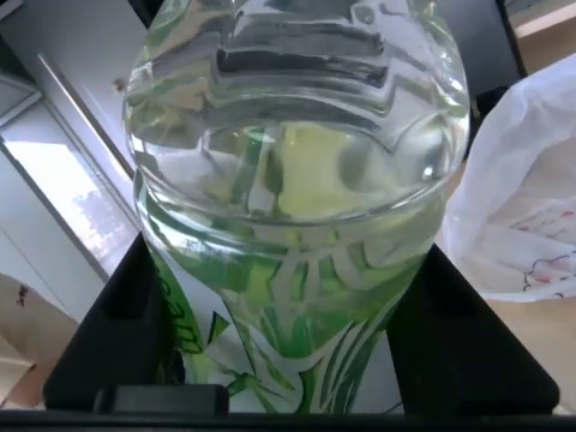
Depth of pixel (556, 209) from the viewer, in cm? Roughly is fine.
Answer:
About 50cm
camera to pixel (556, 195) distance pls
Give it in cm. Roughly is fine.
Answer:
About 53cm
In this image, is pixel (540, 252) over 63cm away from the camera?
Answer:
No
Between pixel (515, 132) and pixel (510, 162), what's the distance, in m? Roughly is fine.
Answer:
About 0.04m
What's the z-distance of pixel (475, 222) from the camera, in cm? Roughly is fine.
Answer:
About 52cm
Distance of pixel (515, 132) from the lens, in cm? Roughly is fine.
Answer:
About 56cm
